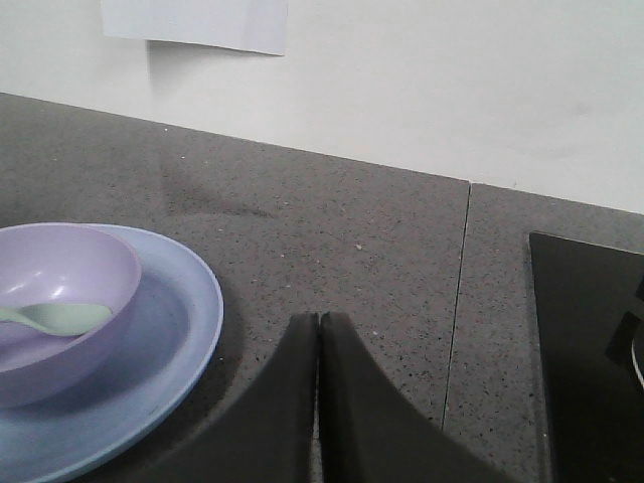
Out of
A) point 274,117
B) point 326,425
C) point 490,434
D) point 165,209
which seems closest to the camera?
point 326,425

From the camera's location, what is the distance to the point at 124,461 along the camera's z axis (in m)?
0.250

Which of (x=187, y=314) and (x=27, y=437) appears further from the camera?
(x=187, y=314)

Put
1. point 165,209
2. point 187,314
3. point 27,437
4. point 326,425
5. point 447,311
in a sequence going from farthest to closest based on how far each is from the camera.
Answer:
point 165,209
point 447,311
point 187,314
point 27,437
point 326,425

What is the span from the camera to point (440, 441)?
69 mm

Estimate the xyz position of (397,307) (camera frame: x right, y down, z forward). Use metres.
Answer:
(0.056, 0.064, 0.386)

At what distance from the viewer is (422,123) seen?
58.4cm

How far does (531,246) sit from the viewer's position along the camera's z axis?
485 millimetres

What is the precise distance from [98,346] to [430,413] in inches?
7.53

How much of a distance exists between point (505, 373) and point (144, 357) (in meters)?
0.233

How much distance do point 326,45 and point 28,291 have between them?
15.71 inches

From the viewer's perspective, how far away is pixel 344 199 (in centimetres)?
54.4

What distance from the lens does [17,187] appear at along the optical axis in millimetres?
496

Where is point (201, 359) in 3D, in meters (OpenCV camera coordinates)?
(-0.074, 0.081, 0.300)

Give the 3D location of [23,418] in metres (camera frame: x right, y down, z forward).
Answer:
(-0.158, 0.101, 0.263)

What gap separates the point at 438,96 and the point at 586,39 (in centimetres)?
15.0

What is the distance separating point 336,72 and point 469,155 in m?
0.183

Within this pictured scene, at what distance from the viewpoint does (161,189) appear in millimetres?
521

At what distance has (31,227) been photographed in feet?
1.128

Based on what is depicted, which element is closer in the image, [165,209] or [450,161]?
[165,209]

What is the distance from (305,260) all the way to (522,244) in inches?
8.84

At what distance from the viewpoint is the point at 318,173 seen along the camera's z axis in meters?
0.599

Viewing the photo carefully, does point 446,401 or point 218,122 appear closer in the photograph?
point 446,401
